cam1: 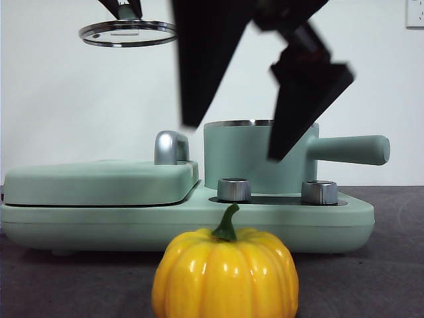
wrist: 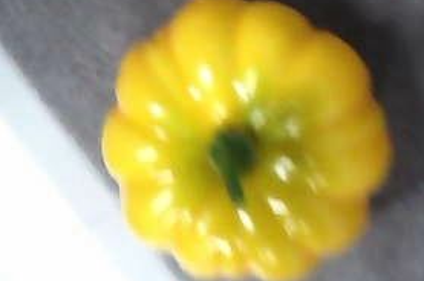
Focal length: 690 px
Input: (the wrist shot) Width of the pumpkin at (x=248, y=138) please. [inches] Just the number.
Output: 2.9
